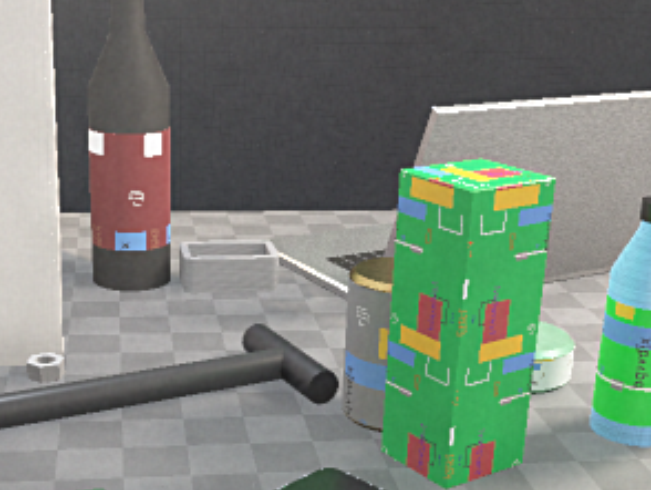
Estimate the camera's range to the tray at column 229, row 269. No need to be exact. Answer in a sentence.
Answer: The tray at column 229, row 269 has a depth from the camera of 1.07 metres.
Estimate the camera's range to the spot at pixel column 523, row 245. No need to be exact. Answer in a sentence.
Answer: The spot at pixel column 523, row 245 has a depth from the camera of 0.70 metres.
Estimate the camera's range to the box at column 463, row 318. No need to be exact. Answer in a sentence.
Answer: The box at column 463, row 318 has a depth from the camera of 0.69 metres.
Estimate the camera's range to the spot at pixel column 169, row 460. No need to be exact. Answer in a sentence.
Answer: The spot at pixel column 169, row 460 has a depth from the camera of 0.74 metres.
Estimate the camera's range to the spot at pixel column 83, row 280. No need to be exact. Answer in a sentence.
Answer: The spot at pixel column 83, row 280 has a depth from the camera of 1.09 metres.
